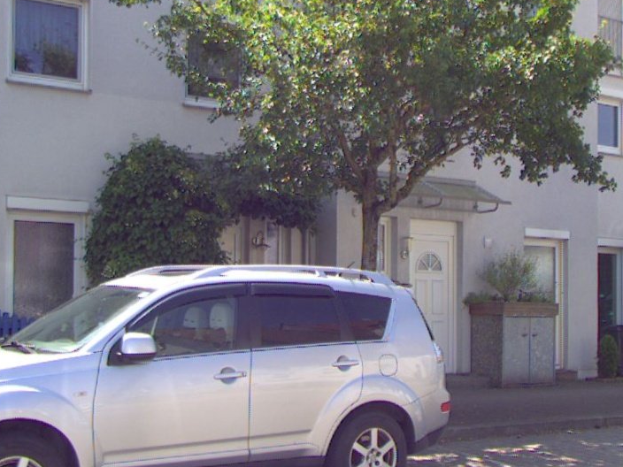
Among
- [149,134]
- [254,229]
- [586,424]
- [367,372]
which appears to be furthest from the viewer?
[254,229]

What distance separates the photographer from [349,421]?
6.35 metres

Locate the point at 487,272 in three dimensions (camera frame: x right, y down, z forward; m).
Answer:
(2.80, 0.62, 14.08)

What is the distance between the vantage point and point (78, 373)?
5257 millimetres

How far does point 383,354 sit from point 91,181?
624 cm

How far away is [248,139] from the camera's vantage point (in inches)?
329

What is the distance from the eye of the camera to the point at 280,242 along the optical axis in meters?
13.2

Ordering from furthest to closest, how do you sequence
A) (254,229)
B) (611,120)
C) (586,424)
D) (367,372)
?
(611,120), (254,229), (586,424), (367,372)

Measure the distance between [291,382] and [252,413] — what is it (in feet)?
1.14

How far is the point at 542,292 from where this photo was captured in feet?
46.9

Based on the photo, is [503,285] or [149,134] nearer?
[149,134]

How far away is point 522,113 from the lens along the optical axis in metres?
9.40

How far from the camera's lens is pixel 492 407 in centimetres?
1044

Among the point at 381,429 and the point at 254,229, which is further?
the point at 254,229

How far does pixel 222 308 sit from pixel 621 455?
14.5 ft

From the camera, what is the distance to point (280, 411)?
6.02 m

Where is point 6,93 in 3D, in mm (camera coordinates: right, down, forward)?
(-3864, -1701, 10983)

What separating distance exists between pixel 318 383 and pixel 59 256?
6.35 meters

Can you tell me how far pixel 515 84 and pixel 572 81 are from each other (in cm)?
76

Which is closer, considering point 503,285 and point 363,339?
point 363,339

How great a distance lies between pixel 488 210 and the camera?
14.6m

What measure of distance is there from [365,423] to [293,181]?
126 inches

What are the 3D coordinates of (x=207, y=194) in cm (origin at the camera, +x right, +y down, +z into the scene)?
(-133, -47, 1109)
